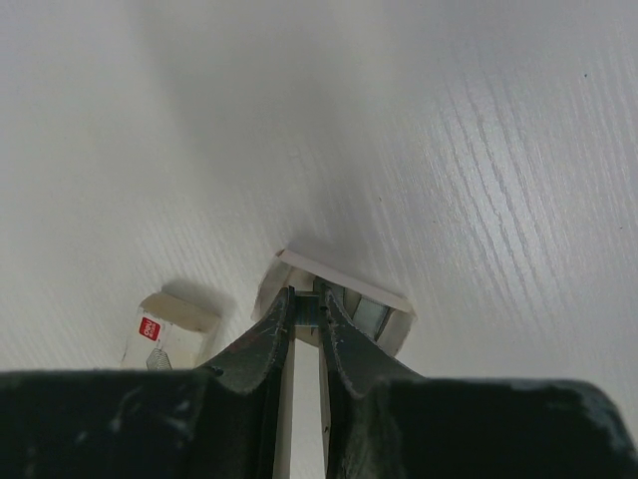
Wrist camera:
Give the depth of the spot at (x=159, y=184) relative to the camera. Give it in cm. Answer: 15.9
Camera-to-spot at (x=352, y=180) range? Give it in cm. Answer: 14.6
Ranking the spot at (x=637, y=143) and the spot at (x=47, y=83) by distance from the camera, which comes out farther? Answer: spot at (x=47, y=83)
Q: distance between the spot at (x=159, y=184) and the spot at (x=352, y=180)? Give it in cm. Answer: 7.8
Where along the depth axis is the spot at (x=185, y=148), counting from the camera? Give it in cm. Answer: 15.3
